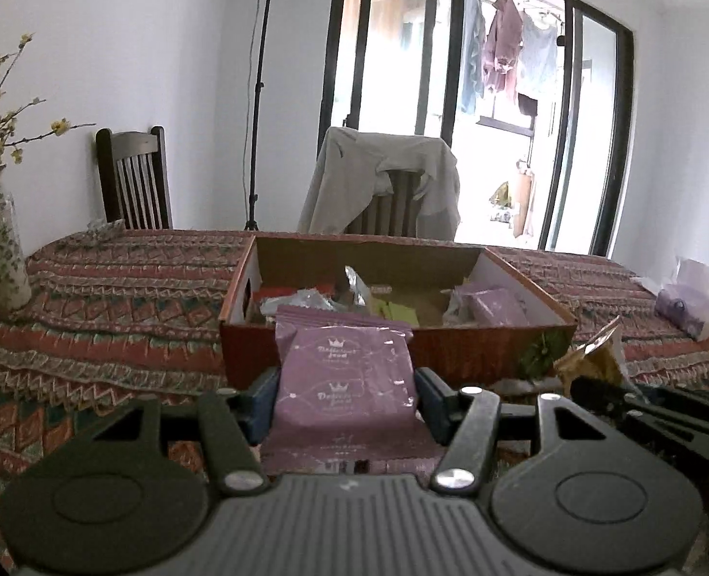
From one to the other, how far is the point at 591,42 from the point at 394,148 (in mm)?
2609

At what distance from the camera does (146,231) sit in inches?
26.19

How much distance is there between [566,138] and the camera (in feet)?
6.785

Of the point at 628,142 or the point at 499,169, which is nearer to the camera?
the point at 628,142

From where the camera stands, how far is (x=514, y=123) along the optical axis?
3474mm

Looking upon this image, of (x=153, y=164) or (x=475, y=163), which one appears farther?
(x=475, y=163)

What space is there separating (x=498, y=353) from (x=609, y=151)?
289.2 cm

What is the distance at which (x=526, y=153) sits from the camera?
3.702 m

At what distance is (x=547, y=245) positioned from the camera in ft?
7.992

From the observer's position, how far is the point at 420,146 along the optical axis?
1.205 m

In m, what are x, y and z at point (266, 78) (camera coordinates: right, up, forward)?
(-0.468, 1.115, 1.656)

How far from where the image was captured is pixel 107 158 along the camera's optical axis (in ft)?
2.246

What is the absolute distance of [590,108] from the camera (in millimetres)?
2290

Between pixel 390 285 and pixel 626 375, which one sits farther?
pixel 390 285

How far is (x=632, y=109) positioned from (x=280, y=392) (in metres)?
3.246

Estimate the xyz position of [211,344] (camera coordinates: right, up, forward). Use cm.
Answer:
(-14.5, -5.8, 34.5)

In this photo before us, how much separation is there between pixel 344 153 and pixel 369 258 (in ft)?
2.740

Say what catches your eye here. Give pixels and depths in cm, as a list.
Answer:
- flat purple foil snack packet (349, 376): 13.7 cm
- orange cardboard box (450, 347): 28.8 cm
- patterned bench (112, 303): 38.8 cm
